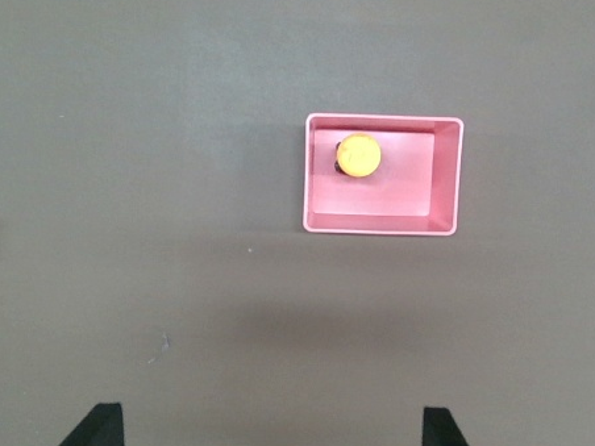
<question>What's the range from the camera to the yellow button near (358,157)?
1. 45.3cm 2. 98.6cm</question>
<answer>1</answer>
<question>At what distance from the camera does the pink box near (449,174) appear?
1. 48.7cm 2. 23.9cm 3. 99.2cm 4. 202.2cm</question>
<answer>1</answer>
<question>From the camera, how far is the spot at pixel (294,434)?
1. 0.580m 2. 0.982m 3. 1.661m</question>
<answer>1</answer>
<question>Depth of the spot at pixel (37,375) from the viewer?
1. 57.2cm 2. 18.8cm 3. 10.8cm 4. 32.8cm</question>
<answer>1</answer>
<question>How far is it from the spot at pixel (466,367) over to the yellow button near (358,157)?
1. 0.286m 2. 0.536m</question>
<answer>1</answer>
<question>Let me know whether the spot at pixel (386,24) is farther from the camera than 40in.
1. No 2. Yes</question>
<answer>1</answer>
